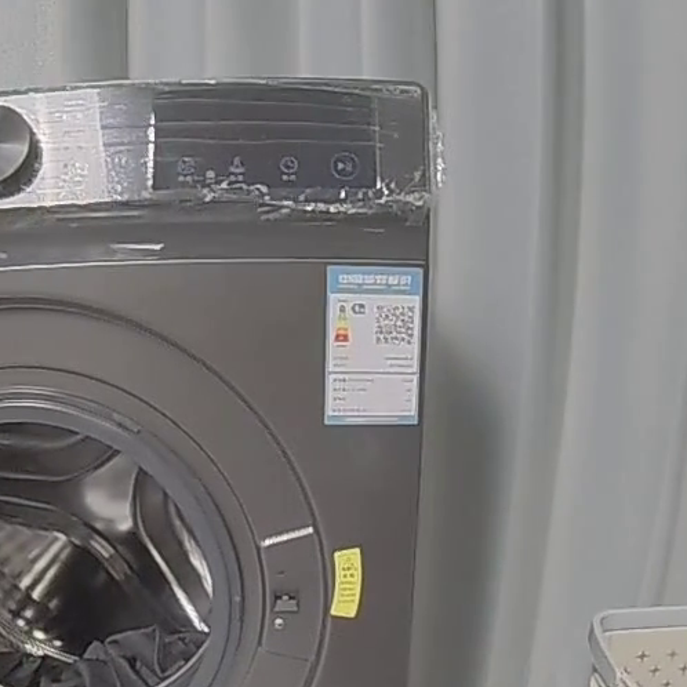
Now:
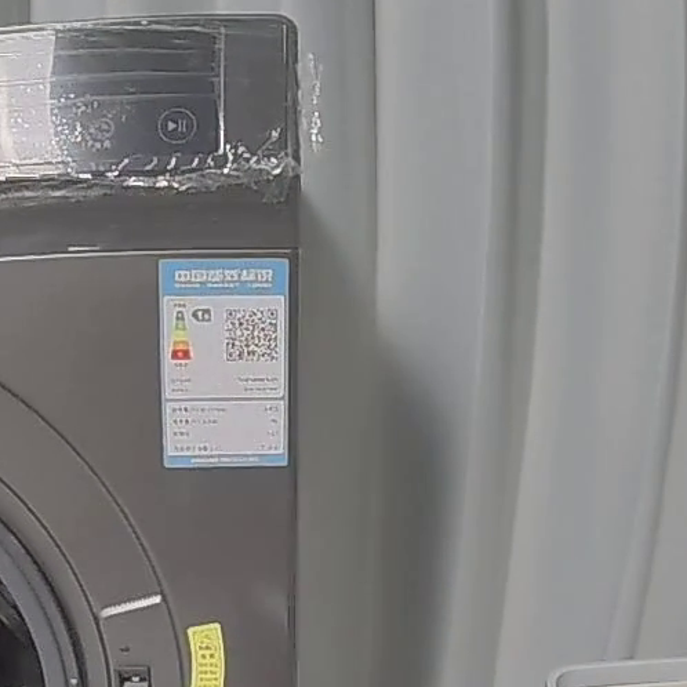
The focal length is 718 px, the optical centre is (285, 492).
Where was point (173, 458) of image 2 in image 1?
[331, 417]
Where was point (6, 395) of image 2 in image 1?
[199, 366]
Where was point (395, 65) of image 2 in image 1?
[454, 95]
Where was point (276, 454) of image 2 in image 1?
[410, 416]
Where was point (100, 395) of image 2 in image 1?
[276, 367]
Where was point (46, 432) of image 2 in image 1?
[230, 396]
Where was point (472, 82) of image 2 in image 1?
[522, 112]
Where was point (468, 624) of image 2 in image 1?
[514, 585]
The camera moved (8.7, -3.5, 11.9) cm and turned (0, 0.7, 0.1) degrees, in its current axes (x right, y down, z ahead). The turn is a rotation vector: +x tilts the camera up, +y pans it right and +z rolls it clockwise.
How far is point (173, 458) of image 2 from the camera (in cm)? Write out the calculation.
In image 1: (331, 417)
Lens distortion: small
Without the rotation = (331, 417) rotated by (0, -0.7, -0.1) degrees = (322, 417)
Disparity in x = 322 - 173 = 149 px
Pixels from centre = 322 - 285 = 37 px
Depth = (focal length * move right - pixels from centre * move ahead) / disparity = (718 * 8.7 - 37 * 11.9) / 149 = (6246.6 - 440.3) / 149 = 5806.3 / 149 = 39.0 cm
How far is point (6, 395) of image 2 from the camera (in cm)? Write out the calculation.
In image 1: (199, 366)
Lens distortion: too large to triangulate
Depth ≈ 37.6 cm
